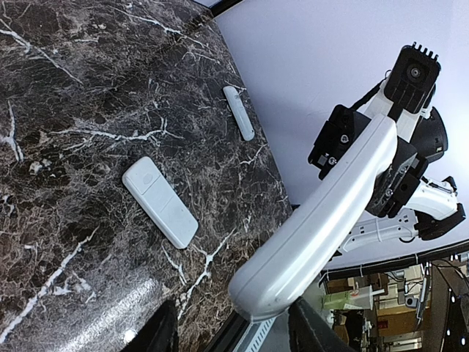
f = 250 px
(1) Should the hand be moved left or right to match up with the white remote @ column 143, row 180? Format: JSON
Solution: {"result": "left"}
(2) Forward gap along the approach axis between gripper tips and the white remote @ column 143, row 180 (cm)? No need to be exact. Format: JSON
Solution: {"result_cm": 22}
